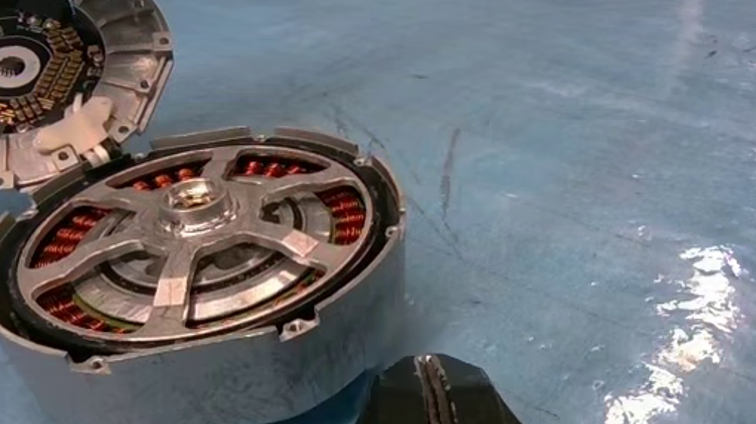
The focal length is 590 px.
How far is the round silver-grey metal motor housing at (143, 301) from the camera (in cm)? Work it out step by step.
True size ≈ 8.3 cm
Edges: (0, 342), (404, 228)
Size in pixels = sqrt((404 - 0)^2 + (342 - 228)^2) = 420 px
Depth = focal length * true size / size in pixels = 590 * 8.3 / 420 = 11.7 cm
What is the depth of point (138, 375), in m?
0.104
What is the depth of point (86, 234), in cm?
14.2
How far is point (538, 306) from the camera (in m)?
0.154
